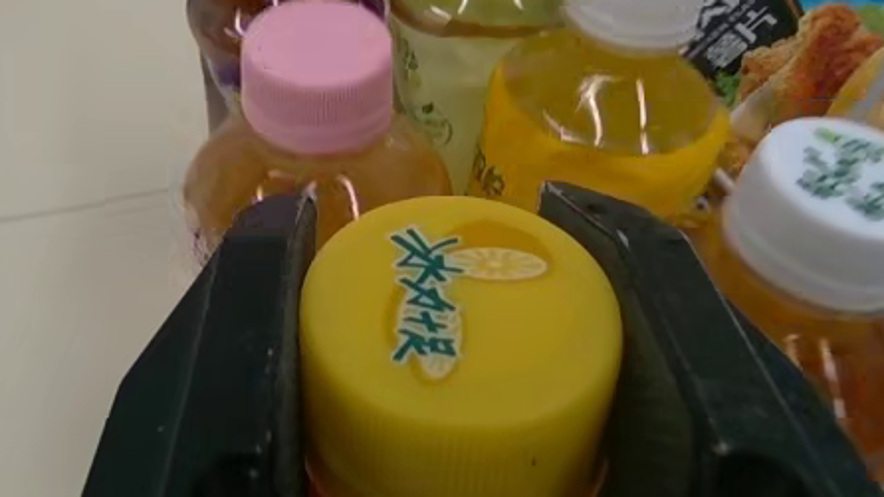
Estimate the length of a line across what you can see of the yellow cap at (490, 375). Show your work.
True size: about 2.8 cm
Edge pixels: (302, 375), (615, 375)
Size in pixels = 615 - 302 = 313 px
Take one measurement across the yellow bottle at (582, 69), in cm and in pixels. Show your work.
True size: about 5.1 cm
Edge pixels: (505, 54), (711, 94)
Size in pixels = sqrt((711 - 505)^2 + (94 - 54)^2) = 210 px
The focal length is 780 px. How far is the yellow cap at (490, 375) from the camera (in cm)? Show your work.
Distance from the camera = focal length * true size / size in pixels = 780 * 2.8 / 313 = 7.0 cm
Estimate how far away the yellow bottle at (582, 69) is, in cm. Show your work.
Distance from the camera = focal length * true size / size in pixels = 780 * 5.1 / 210 = 18.9 cm
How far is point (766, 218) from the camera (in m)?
0.125
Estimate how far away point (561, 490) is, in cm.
7.0
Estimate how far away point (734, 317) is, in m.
0.068
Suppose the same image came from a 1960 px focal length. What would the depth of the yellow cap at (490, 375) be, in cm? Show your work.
Distance from the camera = focal length * true size / size in pixels = 1960 * 2.8 / 313 = 17.5 cm
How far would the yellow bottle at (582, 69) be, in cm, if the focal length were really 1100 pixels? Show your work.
Distance from the camera = focal length * true size / size in pixels = 1100 * 5.1 / 210 = 26.7 cm
